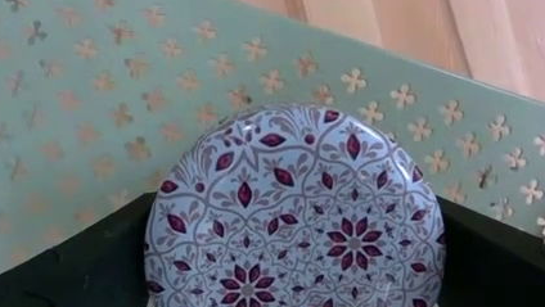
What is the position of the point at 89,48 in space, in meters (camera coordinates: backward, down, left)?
(-0.122, -0.031, 0.055)

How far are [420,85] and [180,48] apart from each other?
2.93 inches

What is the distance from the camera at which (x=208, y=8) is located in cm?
12.6

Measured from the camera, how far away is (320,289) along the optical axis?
0.277 feet

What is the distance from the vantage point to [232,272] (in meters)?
0.084

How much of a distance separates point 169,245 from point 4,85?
0.259 feet

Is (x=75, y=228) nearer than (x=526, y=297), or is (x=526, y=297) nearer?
(x=526, y=297)

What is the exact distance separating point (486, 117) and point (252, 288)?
0.306 feet

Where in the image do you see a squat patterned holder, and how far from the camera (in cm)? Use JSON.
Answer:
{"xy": [296, 240], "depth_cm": 8.3}

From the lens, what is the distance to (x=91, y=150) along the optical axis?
0.400 feet

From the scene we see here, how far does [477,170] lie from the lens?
132mm

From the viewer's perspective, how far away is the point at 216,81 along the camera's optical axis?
0.412 ft

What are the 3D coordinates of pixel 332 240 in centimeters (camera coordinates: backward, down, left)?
(-8.3, 1.7, -1.2)

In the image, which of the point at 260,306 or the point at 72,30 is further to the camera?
the point at 72,30

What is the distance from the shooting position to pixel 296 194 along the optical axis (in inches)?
3.23

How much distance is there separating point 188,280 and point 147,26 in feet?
0.255

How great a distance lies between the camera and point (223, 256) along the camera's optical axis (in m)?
0.083
